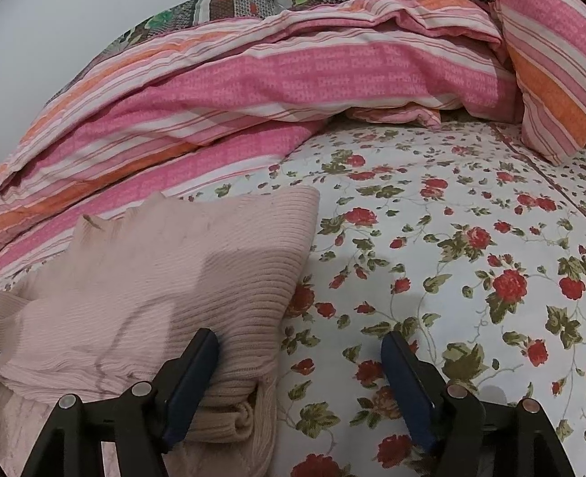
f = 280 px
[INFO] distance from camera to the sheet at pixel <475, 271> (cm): 11.9
